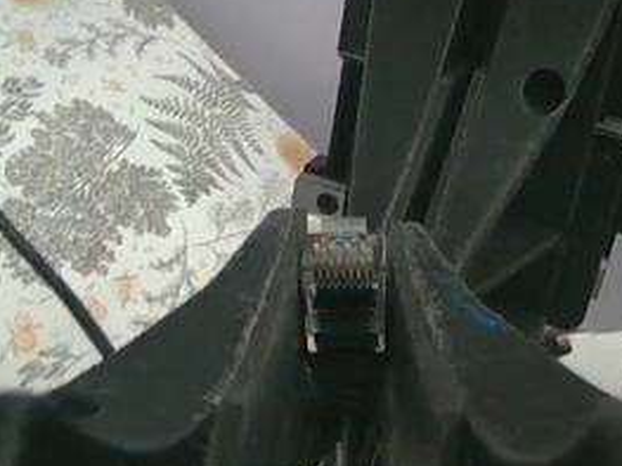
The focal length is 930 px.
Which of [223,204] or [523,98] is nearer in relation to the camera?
[523,98]

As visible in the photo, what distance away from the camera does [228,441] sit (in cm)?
6.8

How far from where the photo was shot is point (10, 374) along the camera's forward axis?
0.461 m

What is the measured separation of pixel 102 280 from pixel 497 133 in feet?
1.279

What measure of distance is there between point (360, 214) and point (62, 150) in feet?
1.390

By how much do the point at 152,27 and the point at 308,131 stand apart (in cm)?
16.0

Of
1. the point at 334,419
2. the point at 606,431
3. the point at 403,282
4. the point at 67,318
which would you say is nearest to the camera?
the point at 606,431

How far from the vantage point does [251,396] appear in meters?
0.082

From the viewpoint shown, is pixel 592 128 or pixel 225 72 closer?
pixel 592 128

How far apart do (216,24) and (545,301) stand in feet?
1.939

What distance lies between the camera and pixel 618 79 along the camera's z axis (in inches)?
8.01

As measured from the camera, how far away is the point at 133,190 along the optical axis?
1.912 feet

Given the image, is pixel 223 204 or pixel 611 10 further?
pixel 223 204

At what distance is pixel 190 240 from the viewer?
0.593 metres

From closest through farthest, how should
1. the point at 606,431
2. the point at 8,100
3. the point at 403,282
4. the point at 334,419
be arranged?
1. the point at 606,431
2. the point at 403,282
3. the point at 334,419
4. the point at 8,100

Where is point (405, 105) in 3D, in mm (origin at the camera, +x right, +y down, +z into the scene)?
(18, -25, 177)

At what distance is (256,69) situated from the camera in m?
0.765

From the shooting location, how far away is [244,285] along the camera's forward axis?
11.2 centimetres

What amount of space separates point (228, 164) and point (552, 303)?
1.524ft

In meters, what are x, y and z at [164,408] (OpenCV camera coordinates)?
(-0.012, 0.014, 0.077)

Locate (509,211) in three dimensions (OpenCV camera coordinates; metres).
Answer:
(0.043, -0.005, 0.201)

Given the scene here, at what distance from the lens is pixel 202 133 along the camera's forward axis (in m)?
0.659
